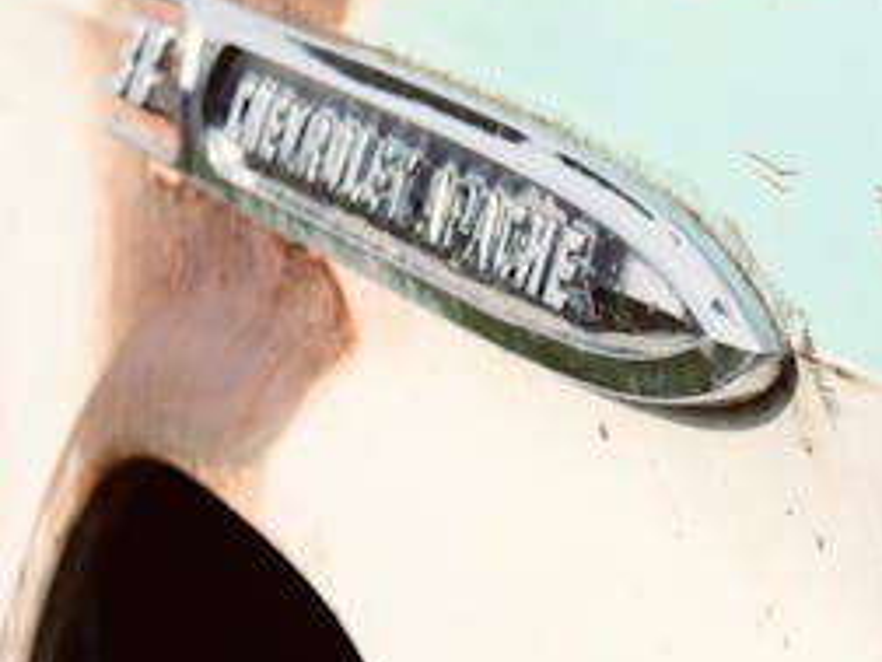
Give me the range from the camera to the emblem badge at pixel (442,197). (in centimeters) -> I'd estimate 158.7 cm.
